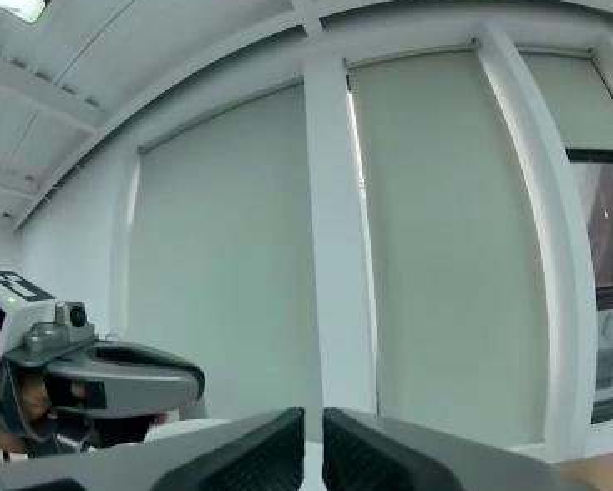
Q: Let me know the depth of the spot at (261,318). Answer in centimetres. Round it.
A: 119 cm
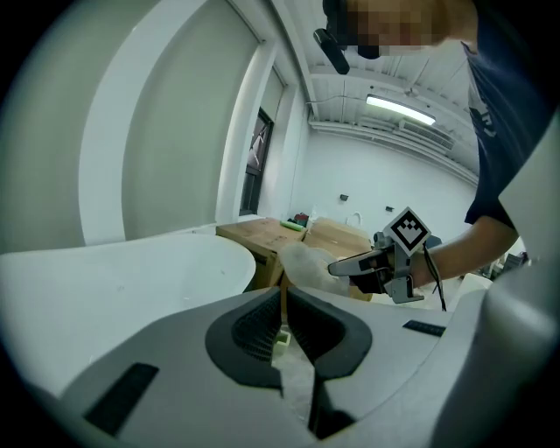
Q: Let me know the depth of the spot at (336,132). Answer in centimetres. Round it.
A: 252 cm
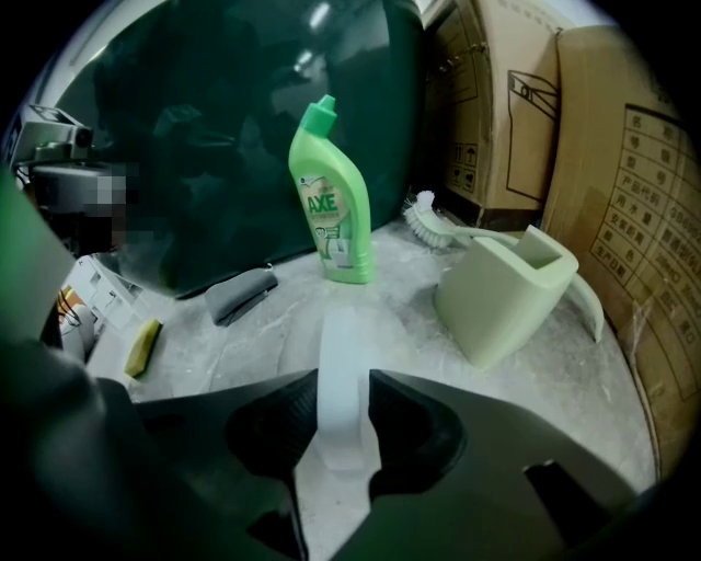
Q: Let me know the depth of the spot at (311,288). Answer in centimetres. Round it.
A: 26 cm
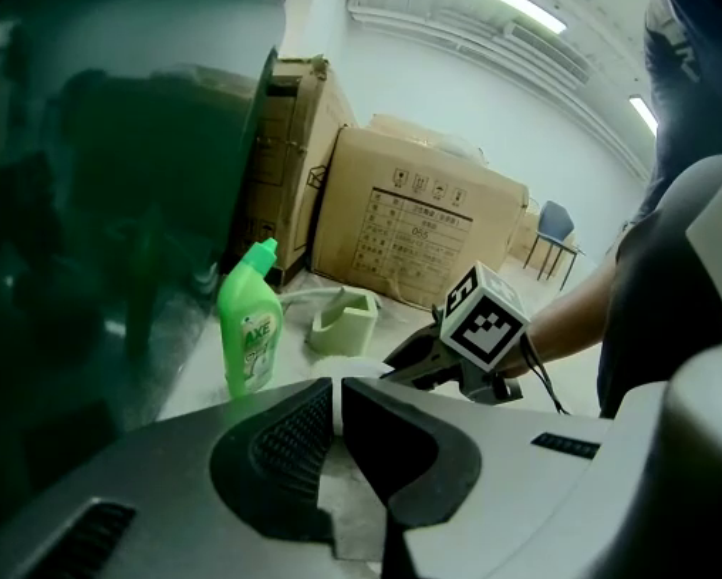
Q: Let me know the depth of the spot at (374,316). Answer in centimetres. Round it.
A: 38 cm
